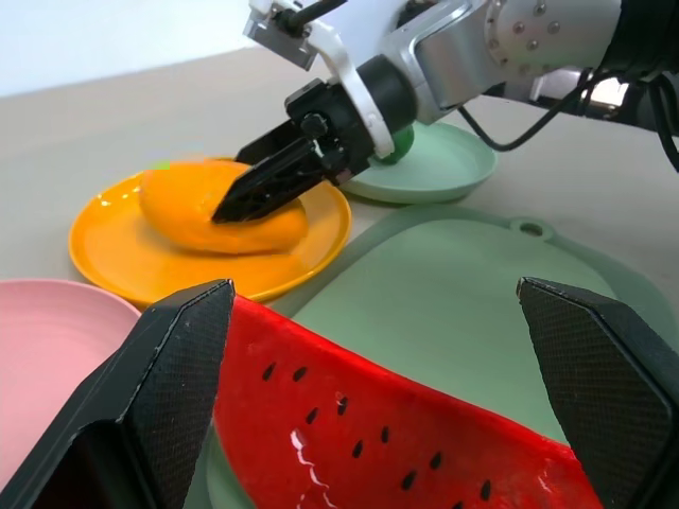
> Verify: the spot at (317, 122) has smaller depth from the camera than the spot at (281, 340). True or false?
false
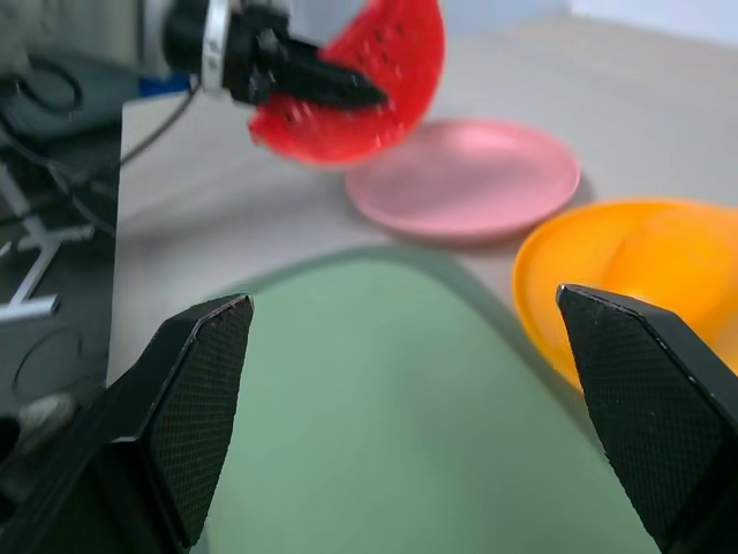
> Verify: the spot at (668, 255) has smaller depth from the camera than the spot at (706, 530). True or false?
false
